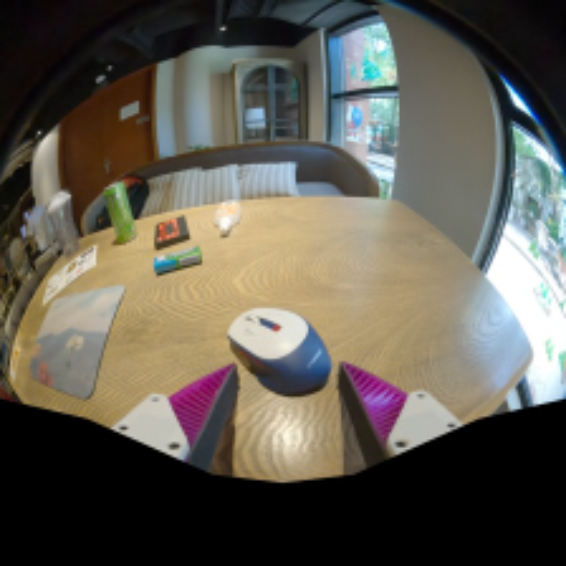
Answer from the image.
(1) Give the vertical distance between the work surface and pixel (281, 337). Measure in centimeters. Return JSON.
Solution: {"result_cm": 3.8}
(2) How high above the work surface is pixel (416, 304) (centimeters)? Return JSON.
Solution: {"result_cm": 0.0}
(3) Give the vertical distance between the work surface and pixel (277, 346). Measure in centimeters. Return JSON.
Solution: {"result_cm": 3.7}
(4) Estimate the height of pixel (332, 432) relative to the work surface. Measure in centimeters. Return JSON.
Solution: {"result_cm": 0.0}
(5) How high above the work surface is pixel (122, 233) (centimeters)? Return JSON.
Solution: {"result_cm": 2.6}
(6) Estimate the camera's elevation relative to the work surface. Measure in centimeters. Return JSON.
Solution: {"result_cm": 19.6}
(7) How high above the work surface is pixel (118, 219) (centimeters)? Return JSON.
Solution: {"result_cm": 6.3}
